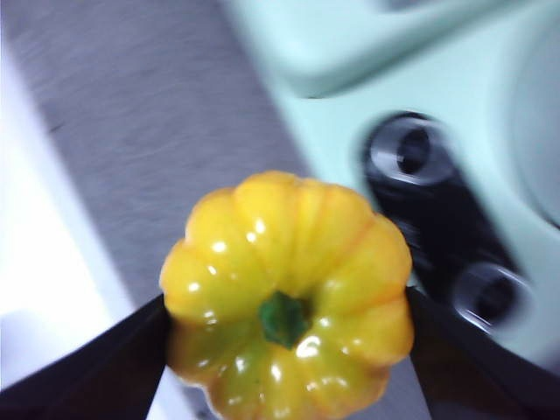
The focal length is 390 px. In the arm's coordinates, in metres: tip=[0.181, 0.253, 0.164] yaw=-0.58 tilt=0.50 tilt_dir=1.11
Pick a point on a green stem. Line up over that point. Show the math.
Green stem: pixel (282, 319)
Going straight down, the gripper lands at: (290, 303)
Offset right in the image: about -0.001 m
Offset up in the image: about -0.001 m
Image right, in the arm's axes = (cos(yaw), sin(yaw)) = (cos(-0.58), sin(-0.58)) = (0.836, -0.548)
Image up, in the arm's axes = (-sin(yaw), cos(yaw)) = (0.548, 0.836)
Move = offset right * image right + offset up * image up = -0.001 * (0.836, -0.548) + (-0.001) * (0.548, 0.836) = (-0.001, 0.000) m
Target = tip + move = (0.181, 0.253) + (-0.001, 0.000) = (0.180, 0.253) m
Distance to move = sqrt((-0.001)^2 + 0.000^2) = 0.001 m
Already lined up (within 0.02 m)? 0.001 < 0.02, so yes
